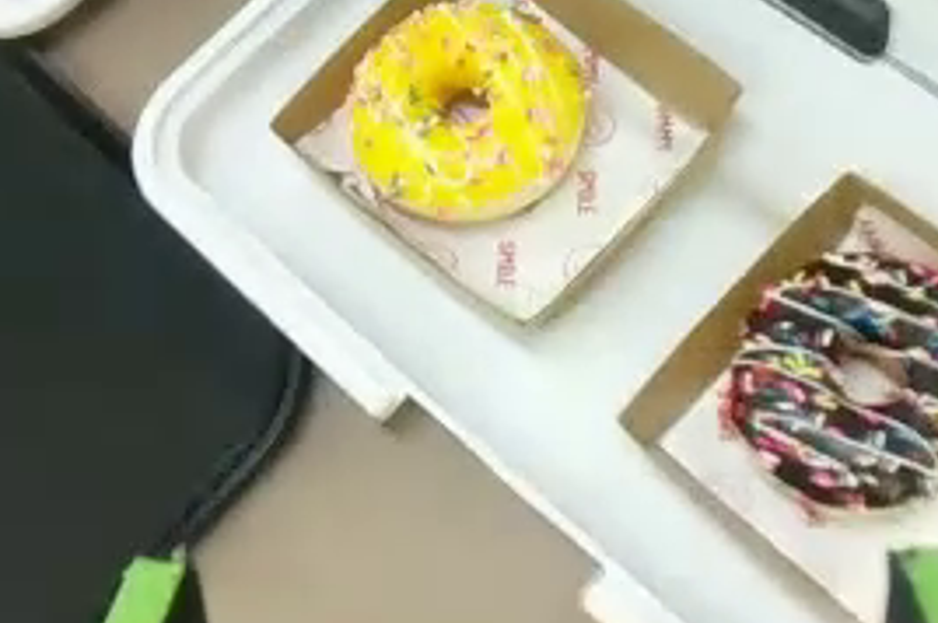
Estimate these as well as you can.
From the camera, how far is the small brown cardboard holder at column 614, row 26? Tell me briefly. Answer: Somewhere near 500 millimeters.
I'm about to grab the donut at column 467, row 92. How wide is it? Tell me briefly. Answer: About 91 millimeters.
